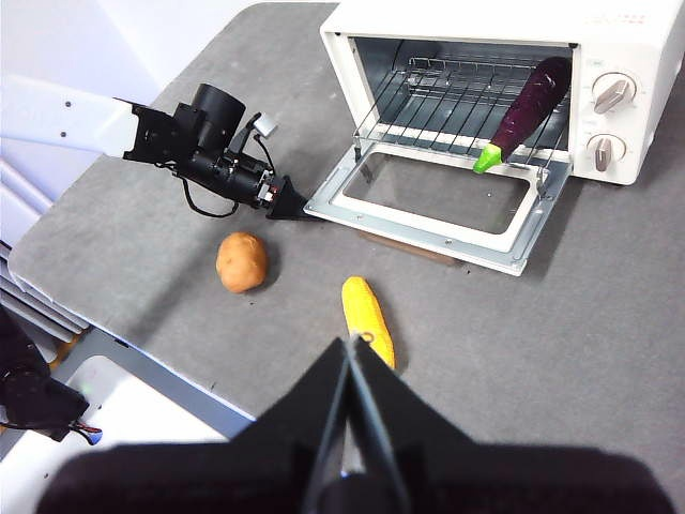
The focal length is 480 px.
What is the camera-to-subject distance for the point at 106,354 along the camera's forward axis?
2.159ft

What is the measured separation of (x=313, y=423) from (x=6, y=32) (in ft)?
5.203

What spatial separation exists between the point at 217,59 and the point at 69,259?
510 mm

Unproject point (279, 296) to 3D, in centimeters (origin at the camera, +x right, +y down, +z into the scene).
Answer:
(-9.2, 5.3, 62.4)

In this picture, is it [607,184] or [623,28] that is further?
[607,184]

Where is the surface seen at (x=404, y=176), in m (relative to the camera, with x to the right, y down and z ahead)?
(0.074, -0.112, 0.677)

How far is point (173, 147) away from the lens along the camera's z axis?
0.552 meters

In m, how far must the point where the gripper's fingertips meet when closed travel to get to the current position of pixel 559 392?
0.392

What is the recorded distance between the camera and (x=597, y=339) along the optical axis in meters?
0.473

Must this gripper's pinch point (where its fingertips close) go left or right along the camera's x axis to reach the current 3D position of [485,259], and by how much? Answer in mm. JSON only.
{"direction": "right", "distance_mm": 142}

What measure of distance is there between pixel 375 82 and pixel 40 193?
123.4 cm

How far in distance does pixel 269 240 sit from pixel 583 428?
0.447m

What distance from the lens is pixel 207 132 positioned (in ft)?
1.873

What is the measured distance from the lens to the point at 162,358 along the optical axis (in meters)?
0.623

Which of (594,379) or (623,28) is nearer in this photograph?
(623,28)

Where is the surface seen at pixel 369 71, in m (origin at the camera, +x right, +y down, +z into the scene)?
(0.025, -0.243, 0.638)

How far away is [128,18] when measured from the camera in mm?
1411

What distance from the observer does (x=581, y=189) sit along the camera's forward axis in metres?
0.577

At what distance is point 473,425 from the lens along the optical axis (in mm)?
465

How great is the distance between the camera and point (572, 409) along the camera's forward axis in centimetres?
44.6

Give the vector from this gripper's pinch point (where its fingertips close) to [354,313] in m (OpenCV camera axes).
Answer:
(0.004, 0.038, 0.394)

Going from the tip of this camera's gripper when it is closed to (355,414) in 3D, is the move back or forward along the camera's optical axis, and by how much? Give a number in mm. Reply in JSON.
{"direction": "back", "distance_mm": 26}

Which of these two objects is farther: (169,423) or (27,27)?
(27,27)

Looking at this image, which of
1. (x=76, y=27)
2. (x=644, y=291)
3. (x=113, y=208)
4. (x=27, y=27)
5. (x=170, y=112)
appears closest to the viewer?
(x=644, y=291)

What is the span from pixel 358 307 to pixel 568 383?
0.220 metres

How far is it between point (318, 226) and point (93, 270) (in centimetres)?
37.5

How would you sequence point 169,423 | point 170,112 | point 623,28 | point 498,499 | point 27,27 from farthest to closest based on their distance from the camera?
point 27,27
point 170,112
point 169,423
point 623,28
point 498,499
